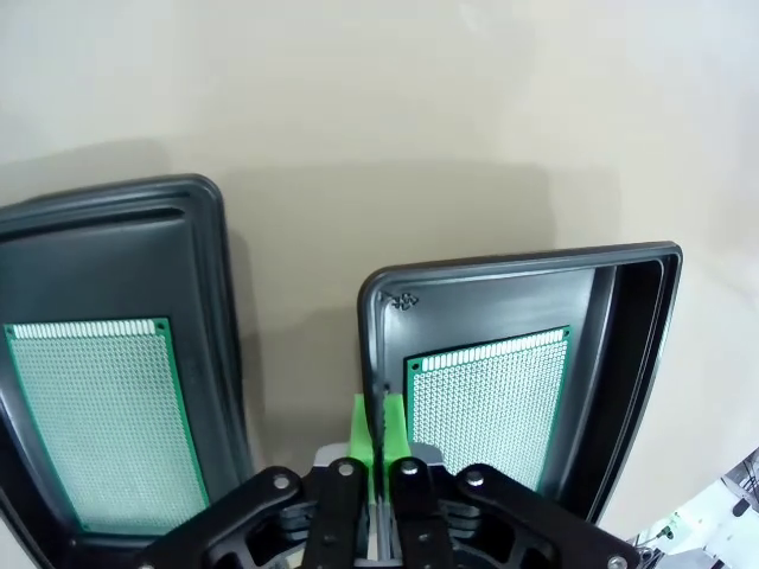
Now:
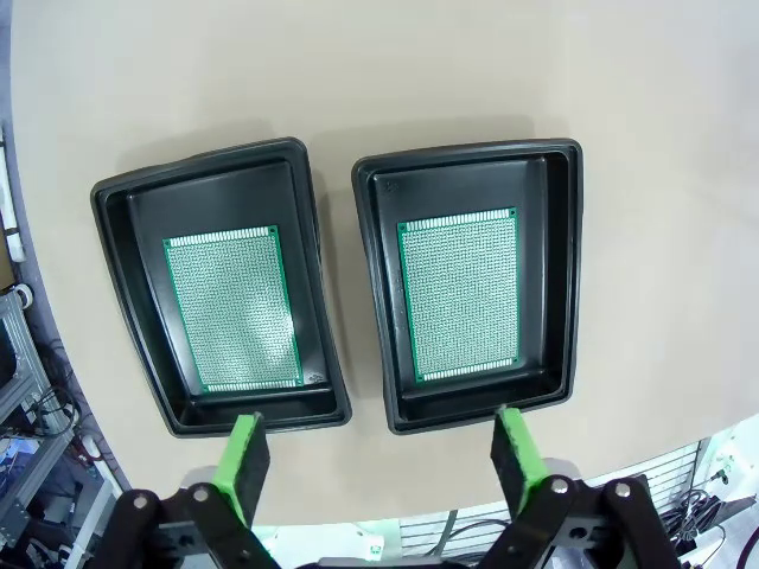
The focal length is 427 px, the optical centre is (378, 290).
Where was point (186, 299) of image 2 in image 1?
[44, 415]
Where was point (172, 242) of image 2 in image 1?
[17, 331]
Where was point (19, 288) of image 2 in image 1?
out of view
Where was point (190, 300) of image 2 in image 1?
[49, 418]
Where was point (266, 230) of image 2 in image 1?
[151, 325]
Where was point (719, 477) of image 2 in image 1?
[664, 533]
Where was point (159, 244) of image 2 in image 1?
[2, 332]
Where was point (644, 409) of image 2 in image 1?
[623, 502]
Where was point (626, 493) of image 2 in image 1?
on the gripper
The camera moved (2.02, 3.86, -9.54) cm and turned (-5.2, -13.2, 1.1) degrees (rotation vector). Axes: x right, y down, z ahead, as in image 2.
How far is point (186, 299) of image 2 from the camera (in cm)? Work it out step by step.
Match in image 1: (44, 415)
Lens distortion: too large to triangulate
Depth by eye: about 27.6 cm
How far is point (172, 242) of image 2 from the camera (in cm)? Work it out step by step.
Match in image 1: (17, 331)
Lens distortion: too large to triangulate
Depth by eye: about 26.0 cm
